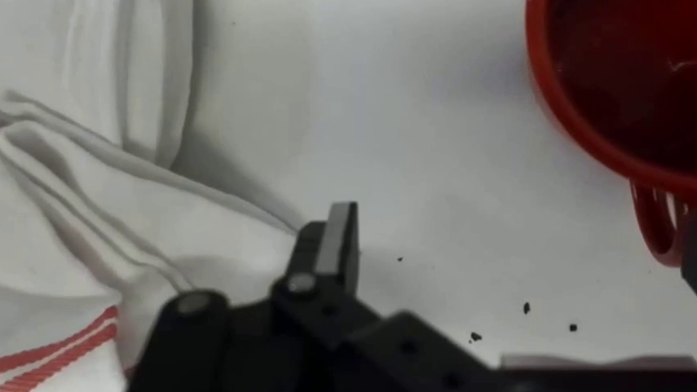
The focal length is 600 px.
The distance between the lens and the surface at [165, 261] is 10 in.
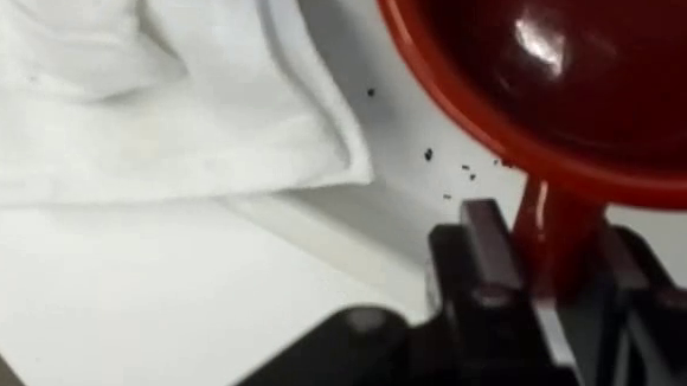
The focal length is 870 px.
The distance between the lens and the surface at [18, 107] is 10 in.
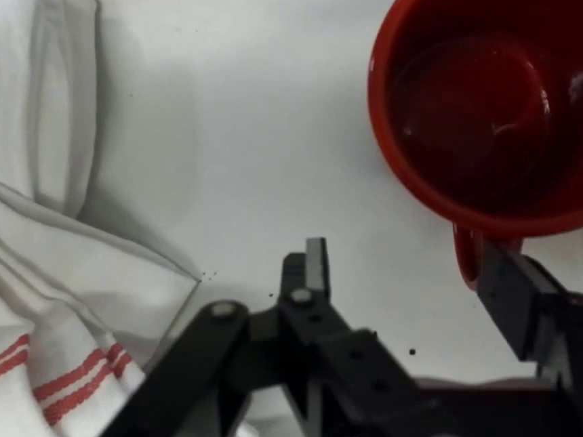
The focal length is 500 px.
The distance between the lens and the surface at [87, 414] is 8 in.
